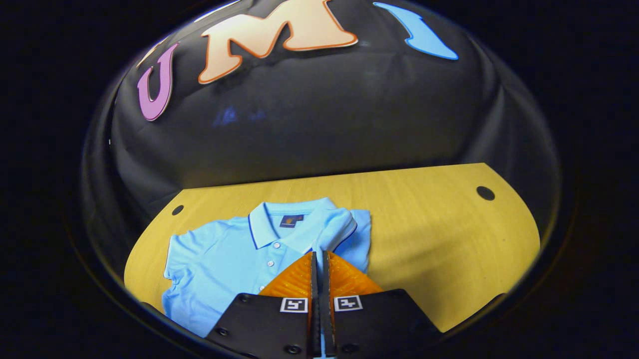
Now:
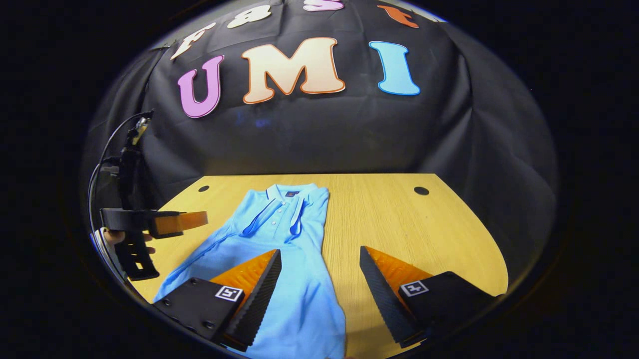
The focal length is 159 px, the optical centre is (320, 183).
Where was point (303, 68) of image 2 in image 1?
[286, 23]
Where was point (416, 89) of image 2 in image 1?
[453, 55]
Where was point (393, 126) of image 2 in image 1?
[436, 97]
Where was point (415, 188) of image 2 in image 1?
[477, 189]
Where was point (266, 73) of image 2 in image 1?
[231, 40]
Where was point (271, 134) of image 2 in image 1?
[248, 121]
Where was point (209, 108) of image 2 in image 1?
[164, 104]
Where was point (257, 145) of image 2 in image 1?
[232, 142]
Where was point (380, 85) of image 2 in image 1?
[408, 41]
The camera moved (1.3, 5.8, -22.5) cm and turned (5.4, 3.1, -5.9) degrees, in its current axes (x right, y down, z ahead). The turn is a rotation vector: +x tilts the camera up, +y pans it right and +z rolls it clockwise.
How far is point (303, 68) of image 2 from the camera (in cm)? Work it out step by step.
Same point in image 1: (286, 23)
Lens distortion: too large to triangulate
Depth ~ 39.9 cm
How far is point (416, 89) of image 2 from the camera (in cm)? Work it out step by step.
Same point in image 1: (453, 55)
Lens distortion: too large to triangulate
Depth ~ 40.7 cm
